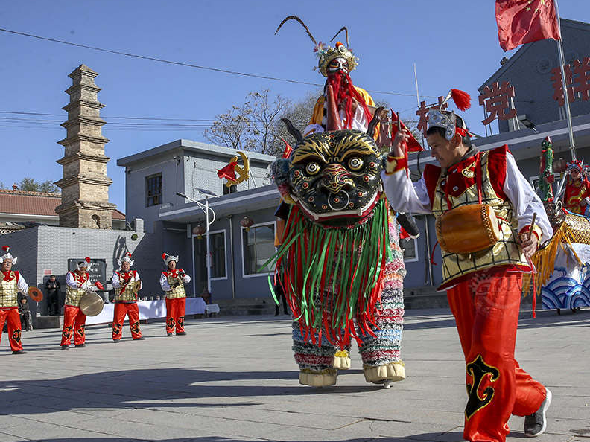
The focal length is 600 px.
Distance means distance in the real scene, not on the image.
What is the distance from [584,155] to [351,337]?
1275 centimetres

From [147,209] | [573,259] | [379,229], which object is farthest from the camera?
[147,209]

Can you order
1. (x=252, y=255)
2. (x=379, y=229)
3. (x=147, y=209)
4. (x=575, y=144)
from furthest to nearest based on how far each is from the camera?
(x=147, y=209), (x=252, y=255), (x=575, y=144), (x=379, y=229)

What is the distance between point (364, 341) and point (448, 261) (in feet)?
5.55

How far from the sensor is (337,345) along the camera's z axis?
14.8 ft

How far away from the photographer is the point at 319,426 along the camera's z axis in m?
3.38

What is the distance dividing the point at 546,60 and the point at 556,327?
18180 millimetres

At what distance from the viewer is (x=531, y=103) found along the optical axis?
23641mm

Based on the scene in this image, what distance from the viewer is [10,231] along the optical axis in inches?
1057

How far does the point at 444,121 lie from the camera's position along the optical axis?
115 inches

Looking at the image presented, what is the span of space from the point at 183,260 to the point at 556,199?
19.0m

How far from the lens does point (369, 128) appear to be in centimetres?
428

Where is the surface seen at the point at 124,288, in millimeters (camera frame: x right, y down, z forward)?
(-3344, 1324, 12259)

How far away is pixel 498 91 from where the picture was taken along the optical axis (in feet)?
51.8

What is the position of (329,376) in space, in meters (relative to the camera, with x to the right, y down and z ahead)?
(0.26, 1.15, 4.48)

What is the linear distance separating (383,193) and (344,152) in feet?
1.45

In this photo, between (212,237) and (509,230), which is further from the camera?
(212,237)

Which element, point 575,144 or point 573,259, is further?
point 575,144

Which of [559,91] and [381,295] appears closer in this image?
[381,295]

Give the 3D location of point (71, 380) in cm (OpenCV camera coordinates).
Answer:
(-222, 158, 624)

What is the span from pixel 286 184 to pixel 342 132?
545 millimetres

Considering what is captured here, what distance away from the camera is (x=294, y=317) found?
4545 mm

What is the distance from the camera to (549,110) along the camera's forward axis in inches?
907
